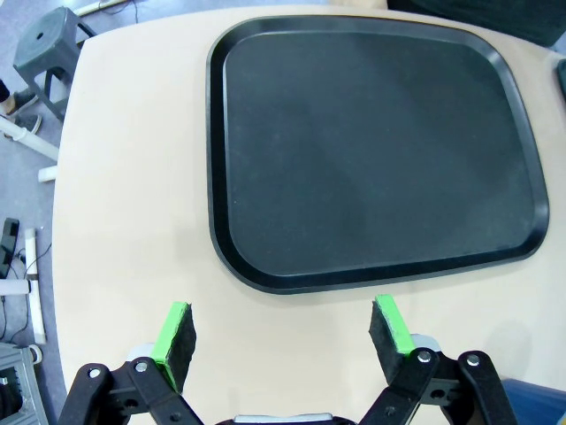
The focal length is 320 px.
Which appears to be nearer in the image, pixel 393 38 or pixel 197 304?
pixel 197 304

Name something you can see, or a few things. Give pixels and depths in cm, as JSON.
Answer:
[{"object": "tray", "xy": [370, 150], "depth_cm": 27.1}]

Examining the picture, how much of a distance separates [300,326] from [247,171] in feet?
0.45

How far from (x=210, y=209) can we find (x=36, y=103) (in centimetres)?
158.4

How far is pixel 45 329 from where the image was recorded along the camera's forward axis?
1.01m

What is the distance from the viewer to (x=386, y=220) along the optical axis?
0.26 meters

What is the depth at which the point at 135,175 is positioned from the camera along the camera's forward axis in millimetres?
269

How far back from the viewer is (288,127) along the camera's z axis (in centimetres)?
27.3

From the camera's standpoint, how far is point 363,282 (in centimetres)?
24.5

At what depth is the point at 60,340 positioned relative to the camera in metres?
0.24

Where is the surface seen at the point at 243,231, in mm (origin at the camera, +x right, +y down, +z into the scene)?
(-31, 11, 259)

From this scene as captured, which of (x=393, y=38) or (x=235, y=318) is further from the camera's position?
(x=393, y=38)

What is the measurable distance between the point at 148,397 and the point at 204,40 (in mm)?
322

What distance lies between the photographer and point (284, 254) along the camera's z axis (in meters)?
0.26

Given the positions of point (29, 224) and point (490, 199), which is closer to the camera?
point (490, 199)

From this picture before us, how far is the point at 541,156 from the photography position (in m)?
0.28

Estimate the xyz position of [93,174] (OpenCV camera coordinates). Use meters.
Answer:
(-0.181, -0.041, 0.269)

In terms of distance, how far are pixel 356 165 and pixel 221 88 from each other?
0.465 ft
